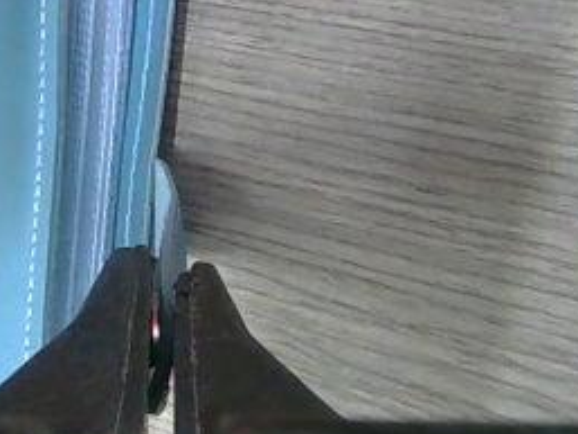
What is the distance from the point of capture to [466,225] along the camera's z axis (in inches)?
6.38

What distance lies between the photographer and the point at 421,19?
0.519 ft

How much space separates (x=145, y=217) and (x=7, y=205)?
27mm

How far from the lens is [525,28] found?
0.153 m

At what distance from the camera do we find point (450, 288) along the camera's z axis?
0.541ft

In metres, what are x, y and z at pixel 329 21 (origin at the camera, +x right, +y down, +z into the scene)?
(0.007, -0.036, 0.164)

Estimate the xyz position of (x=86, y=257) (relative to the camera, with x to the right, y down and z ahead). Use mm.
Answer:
(-40, 8, 173)

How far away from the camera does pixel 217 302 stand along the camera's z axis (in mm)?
122

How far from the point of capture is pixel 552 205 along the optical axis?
6.15 inches

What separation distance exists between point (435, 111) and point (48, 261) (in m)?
0.077

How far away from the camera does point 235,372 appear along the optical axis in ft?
0.315

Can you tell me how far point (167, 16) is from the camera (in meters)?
0.169

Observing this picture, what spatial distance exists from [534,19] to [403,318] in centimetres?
5.8

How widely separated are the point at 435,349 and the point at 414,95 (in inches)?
1.85

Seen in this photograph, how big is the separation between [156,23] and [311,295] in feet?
0.200

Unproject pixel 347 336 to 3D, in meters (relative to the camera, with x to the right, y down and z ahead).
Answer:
(0.011, 0.023, 0.174)

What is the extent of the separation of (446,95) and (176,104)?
0.054m

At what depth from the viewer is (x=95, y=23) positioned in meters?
0.162
